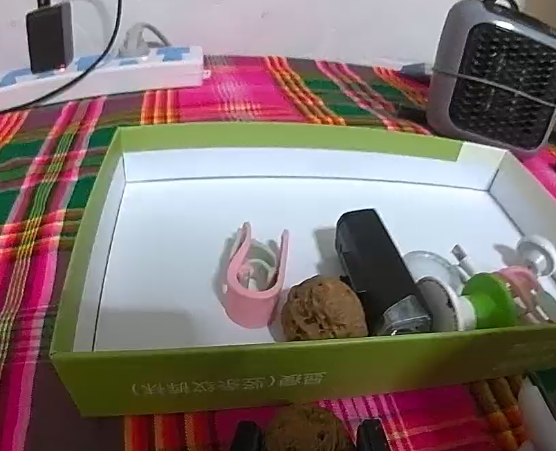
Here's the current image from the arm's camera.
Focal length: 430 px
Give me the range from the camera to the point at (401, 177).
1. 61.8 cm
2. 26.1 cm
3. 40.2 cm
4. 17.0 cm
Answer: 2
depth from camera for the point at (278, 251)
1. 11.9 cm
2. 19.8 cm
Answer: 2
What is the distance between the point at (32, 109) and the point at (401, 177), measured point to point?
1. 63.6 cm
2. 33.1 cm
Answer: 2
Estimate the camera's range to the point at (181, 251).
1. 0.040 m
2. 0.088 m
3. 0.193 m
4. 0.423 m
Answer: 3
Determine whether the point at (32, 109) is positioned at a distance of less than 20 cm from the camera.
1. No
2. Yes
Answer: 1
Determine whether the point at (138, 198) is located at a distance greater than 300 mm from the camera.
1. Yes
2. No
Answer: 2
